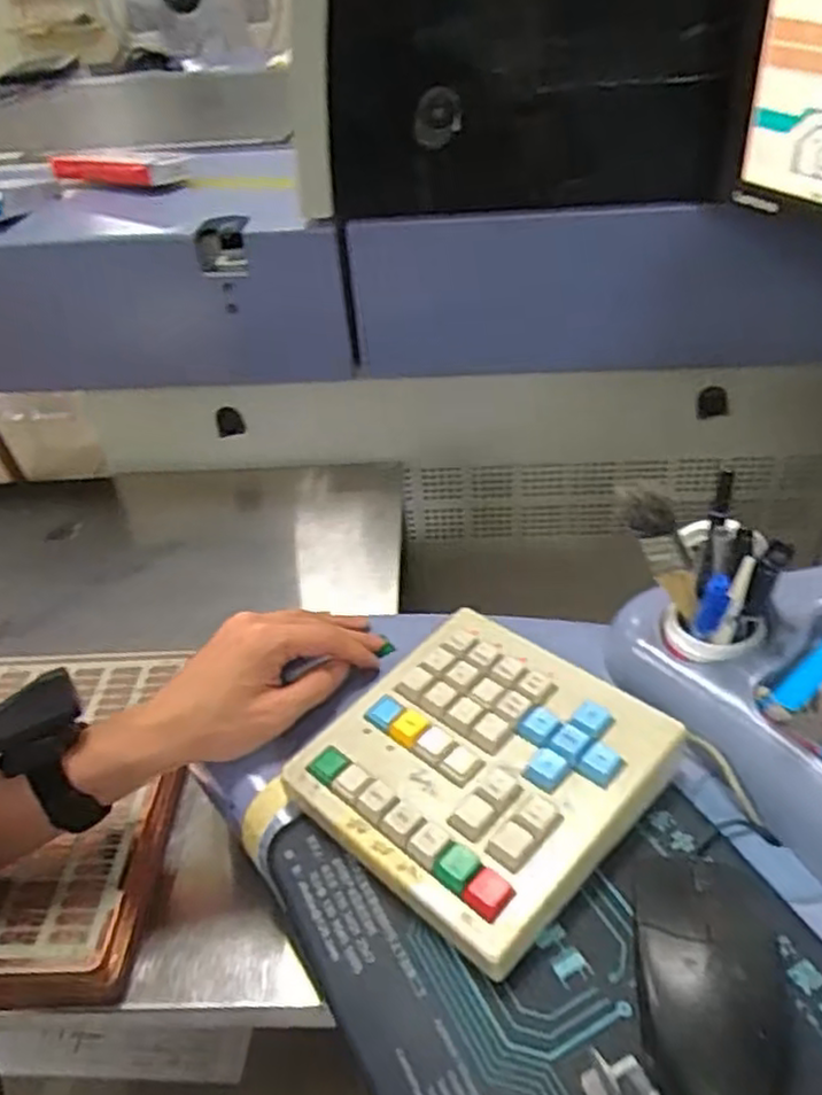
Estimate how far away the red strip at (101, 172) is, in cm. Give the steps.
Edge pixels: (50, 167), (152, 175)
Actual span: about 11.0 cm
Apparent span = sqrt((152 - 50)^2 + (175 - 167)^2) = 102 px
Focal length: about 800 px
Depth = focal length * actual span / apparent span = 800 * 11.0 / 102 = 86.3 cm
